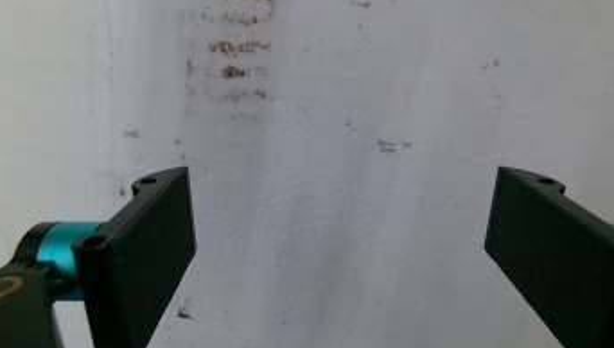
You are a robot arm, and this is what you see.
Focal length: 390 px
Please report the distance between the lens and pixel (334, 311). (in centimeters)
about 21 cm

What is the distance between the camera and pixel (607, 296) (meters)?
about 0.07 m

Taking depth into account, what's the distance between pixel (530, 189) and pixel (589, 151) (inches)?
about 5 in

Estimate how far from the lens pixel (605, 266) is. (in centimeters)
about 7 cm

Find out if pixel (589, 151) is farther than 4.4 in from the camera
yes

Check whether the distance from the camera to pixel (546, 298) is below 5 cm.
no

